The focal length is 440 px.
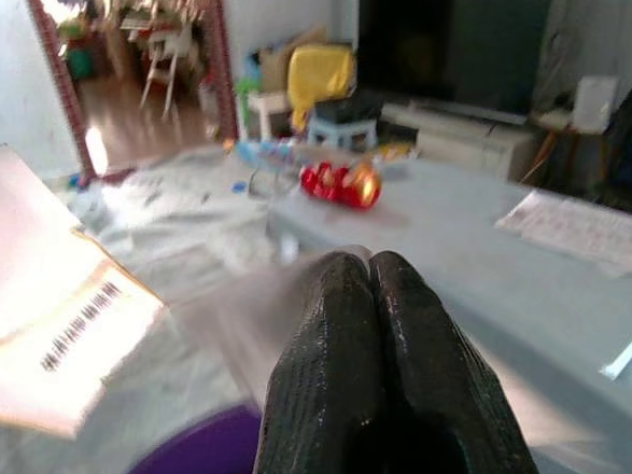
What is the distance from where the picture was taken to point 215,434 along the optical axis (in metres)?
0.337

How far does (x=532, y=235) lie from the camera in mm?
841

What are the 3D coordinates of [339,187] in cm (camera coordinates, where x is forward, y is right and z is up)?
(93.8, 5.1, 10.5)

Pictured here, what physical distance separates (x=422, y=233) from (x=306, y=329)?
2.689 feet

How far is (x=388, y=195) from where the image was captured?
3.332 ft

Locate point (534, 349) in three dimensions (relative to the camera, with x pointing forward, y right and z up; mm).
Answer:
(331, 168, -87)

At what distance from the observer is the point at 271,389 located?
0.064 meters

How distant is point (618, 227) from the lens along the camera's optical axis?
0.849m

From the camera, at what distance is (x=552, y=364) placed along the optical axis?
12.51 inches

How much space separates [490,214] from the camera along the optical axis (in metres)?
0.913

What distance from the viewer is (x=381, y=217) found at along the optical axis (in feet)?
3.042

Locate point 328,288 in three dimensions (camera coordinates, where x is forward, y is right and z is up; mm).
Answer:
(76, 2, -9)

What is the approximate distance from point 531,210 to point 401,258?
3.100ft

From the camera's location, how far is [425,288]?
78 mm
